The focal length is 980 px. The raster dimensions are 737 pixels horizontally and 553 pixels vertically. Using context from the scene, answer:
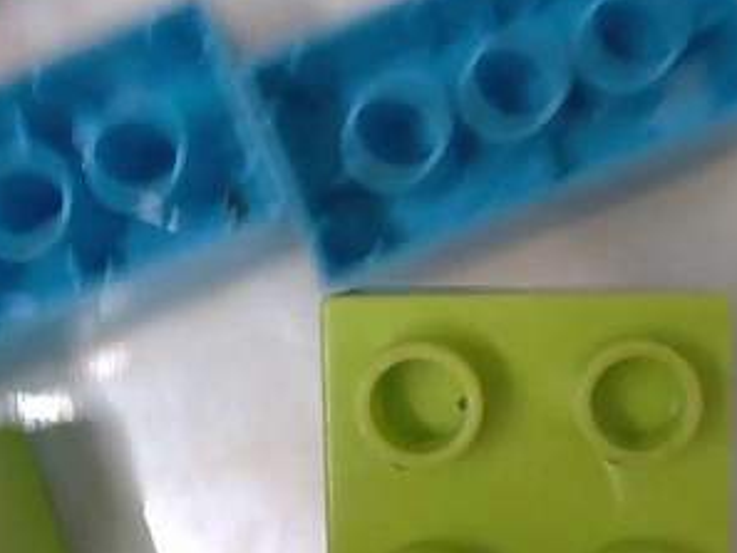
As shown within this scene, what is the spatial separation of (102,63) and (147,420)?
0.169 feet

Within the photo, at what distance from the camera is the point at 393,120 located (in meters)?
0.13

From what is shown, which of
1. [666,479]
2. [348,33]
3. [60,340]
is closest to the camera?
[666,479]

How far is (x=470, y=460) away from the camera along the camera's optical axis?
0.07 metres

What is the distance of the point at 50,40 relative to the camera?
0.526ft

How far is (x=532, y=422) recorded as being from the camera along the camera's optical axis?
0.07 metres

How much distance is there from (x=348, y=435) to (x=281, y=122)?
0.06 meters

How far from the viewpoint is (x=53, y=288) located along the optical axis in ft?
0.46

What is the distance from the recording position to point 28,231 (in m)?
0.14

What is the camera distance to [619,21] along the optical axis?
0.404 ft

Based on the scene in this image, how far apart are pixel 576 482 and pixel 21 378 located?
0.352ft

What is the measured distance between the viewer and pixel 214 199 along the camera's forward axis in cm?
13.7

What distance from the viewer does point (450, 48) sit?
0.13 metres

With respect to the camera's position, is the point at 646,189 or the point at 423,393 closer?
the point at 423,393

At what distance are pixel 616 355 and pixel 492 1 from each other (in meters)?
0.07

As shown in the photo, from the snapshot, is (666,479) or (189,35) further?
(189,35)

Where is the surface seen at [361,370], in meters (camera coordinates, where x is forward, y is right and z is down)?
(0.075, 0.000, 0.007)

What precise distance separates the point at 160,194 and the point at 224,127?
0.01 metres

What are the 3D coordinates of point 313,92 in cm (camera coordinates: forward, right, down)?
(13.2, -0.7, -2.4)

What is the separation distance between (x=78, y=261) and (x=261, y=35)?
1.72 inches

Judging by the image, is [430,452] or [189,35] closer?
[430,452]

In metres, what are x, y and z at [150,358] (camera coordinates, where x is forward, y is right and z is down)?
(0.152, -0.032, 0.012)

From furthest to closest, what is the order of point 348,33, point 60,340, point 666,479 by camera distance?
1. point 60,340
2. point 348,33
3. point 666,479
